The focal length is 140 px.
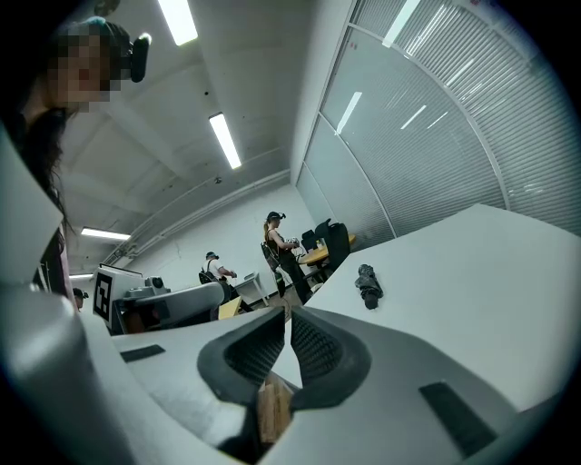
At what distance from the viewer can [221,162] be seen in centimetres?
299.4

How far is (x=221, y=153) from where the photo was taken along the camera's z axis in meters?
2.772

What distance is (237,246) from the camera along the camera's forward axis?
3.410m

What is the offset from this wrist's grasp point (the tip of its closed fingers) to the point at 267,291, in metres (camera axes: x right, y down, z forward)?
(-0.593, 1.373, 3.224)

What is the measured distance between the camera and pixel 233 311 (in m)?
1.094

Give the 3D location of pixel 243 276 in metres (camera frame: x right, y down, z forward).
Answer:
(-1.201, 1.034, 3.324)

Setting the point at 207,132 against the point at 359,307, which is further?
the point at 207,132

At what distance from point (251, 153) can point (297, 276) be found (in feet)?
10.642

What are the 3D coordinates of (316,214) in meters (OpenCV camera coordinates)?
(0.584, -0.486, 3.103)

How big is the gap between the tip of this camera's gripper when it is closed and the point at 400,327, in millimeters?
348

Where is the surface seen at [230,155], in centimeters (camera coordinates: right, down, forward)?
(-103.2, -136.3, 203.1)

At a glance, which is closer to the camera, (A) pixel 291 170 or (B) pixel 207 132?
(B) pixel 207 132

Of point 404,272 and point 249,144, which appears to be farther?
point 249,144

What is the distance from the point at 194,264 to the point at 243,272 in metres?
1.395

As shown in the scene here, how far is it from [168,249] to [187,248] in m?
0.702

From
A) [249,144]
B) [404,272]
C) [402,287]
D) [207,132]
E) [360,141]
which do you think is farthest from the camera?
[249,144]

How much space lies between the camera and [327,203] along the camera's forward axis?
7.906ft

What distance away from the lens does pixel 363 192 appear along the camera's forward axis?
58.31 inches

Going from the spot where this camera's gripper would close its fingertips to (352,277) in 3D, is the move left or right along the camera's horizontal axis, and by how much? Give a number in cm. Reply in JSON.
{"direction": "right", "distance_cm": 32.8}

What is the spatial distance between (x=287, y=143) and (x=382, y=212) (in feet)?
8.031

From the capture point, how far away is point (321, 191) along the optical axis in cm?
240.6

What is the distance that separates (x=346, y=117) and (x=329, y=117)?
0.278 m

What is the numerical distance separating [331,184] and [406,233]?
1.286 metres

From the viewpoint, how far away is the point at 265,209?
359.5 cm

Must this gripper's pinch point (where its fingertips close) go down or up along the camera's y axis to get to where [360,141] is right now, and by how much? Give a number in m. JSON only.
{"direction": "up", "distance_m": 1.009}

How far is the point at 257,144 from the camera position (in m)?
3.021

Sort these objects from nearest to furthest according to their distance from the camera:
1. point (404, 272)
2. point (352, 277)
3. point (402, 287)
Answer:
1. point (402, 287)
2. point (404, 272)
3. point (352, 277)
